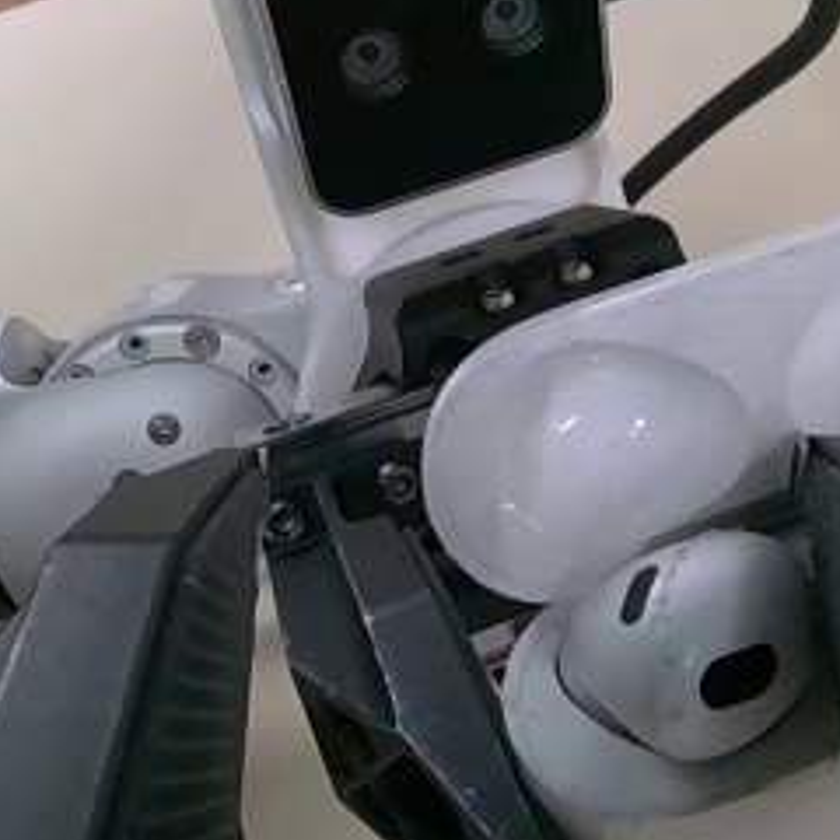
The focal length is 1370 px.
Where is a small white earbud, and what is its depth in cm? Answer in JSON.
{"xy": [684, 656], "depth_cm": 9.5}
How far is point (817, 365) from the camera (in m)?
0.107
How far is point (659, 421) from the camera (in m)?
0.104
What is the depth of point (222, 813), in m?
0.084
